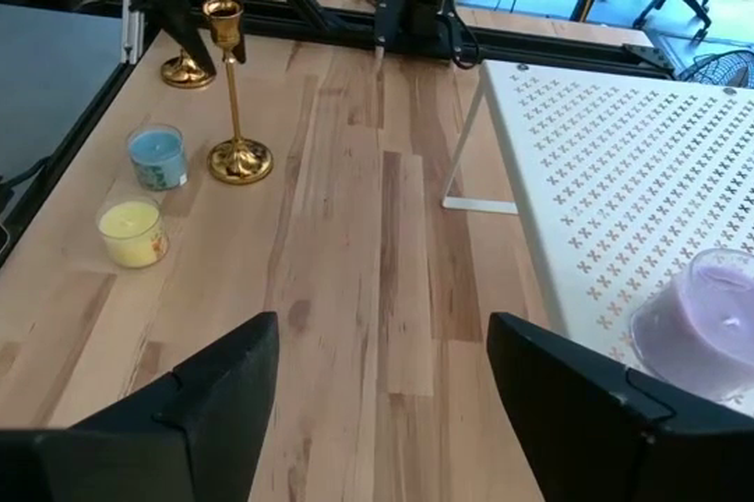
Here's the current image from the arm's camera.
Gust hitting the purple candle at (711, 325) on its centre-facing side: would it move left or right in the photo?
right
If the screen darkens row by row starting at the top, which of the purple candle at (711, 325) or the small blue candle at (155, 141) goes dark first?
the small blue candle
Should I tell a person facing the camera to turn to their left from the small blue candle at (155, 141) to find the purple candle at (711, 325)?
yes
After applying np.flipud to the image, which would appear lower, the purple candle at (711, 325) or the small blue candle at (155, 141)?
the small blue candle
